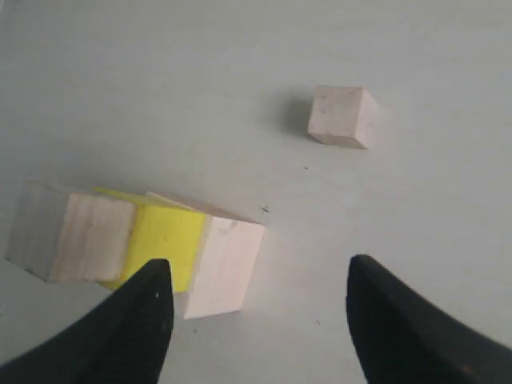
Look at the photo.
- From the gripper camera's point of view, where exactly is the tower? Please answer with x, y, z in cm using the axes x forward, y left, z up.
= [25.8, 7.7, -4.1]
